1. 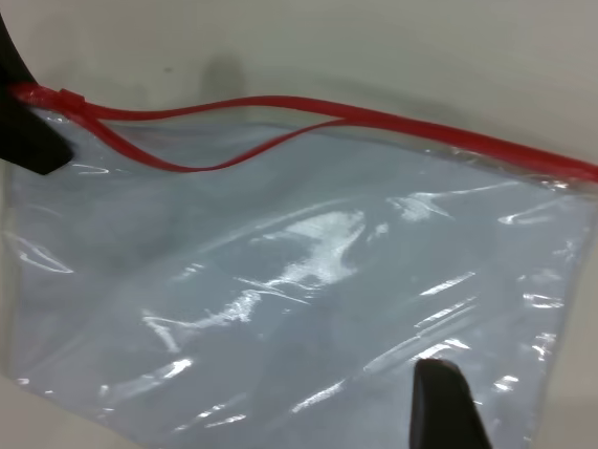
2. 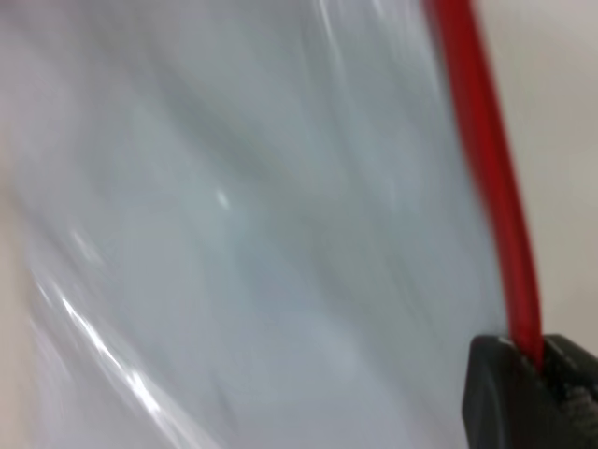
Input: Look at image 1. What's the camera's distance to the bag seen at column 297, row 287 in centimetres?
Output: around 37.4 cm
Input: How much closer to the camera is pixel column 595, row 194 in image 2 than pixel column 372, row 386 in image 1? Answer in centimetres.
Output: 8.9 cm
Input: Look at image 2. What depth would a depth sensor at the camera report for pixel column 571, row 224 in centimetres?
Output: around 25.5 cm
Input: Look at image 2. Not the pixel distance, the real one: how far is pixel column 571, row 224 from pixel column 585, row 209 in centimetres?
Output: around 0.9 cm
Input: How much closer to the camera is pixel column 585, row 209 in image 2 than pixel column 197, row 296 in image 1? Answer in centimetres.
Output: 13.3 cm
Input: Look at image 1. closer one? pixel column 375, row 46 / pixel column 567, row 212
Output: pixel column 567, row 212
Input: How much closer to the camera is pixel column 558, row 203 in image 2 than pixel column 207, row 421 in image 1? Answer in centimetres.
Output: 10.7 cm
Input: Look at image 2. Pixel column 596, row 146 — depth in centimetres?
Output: around 27.3 cm
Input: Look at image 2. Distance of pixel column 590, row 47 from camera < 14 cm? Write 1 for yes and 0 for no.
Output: 0
